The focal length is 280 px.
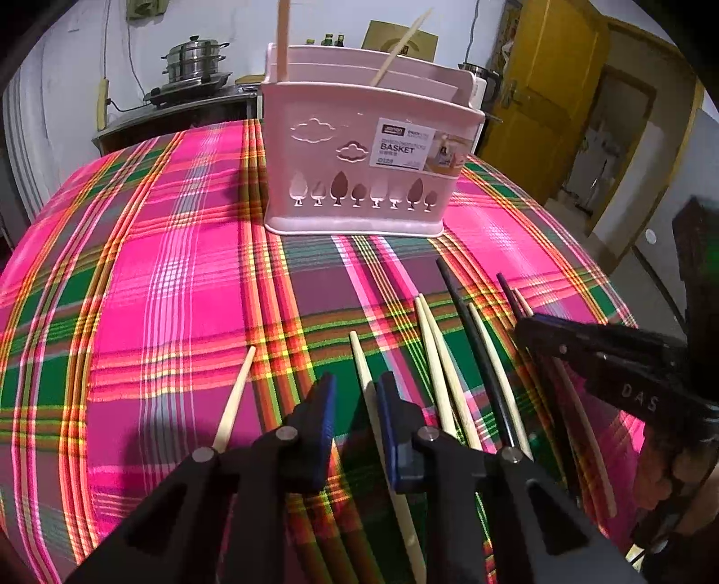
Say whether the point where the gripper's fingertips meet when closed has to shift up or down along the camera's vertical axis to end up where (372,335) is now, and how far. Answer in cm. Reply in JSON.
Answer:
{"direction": "up", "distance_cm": 2.0}

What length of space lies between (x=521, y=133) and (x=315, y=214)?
161.4cm

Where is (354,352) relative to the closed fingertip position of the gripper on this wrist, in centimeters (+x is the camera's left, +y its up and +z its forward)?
(0.0, 1.2, 1.0)

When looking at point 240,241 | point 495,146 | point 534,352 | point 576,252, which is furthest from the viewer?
point 495,146

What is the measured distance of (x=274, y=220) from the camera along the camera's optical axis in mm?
189

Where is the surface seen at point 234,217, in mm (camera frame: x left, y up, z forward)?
(97, 74, 199)

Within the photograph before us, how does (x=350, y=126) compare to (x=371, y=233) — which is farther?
(x=371, y=233)

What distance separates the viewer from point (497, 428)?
12.2 centimetres

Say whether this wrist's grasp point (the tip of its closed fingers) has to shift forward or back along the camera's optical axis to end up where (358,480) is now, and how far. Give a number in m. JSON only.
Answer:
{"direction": "back", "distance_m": 0.029}

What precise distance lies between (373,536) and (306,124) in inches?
8.31

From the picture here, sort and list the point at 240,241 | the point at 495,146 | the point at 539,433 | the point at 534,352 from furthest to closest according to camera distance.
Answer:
the point at 495,146 > the point at 240,241 > the point at 534,352 > the point at 539,433

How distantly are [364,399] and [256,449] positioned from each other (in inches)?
2.58

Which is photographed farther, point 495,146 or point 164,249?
point 495,146

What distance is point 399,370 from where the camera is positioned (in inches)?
5.42

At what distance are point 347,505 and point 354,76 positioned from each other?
247 millimetres

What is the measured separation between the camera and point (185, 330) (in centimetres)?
13.2

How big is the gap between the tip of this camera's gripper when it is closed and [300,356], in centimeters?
3.0

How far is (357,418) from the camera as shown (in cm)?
11.9

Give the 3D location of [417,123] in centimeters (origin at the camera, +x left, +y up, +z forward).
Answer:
(-3.9, 11.5, 14.0)

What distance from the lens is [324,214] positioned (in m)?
0.19

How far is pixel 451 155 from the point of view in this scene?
16.1 centimetres

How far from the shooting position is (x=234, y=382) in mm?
120

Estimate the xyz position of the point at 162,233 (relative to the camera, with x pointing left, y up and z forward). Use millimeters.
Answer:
(155, 60, 177)

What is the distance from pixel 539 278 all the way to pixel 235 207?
0.27 meters

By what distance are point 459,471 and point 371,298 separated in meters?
0.12

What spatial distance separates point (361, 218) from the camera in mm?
197
